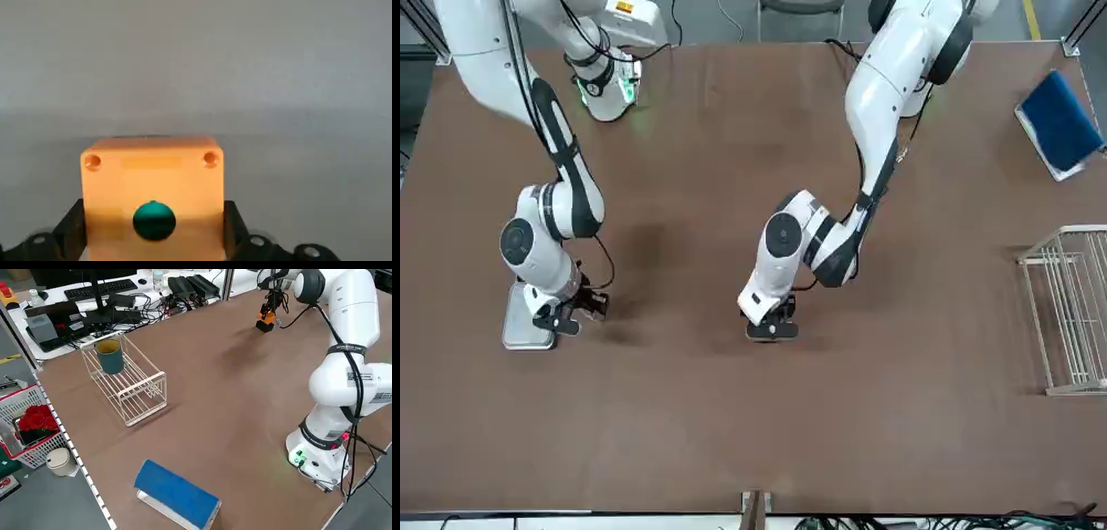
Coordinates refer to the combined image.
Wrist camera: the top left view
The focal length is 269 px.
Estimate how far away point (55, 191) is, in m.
0.21
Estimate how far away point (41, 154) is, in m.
0.21
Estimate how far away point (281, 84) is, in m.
0.22
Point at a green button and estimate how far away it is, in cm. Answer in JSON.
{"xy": [154, 220], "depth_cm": 13.7}
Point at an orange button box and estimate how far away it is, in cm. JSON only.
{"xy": [153, 200], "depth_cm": 13.4}
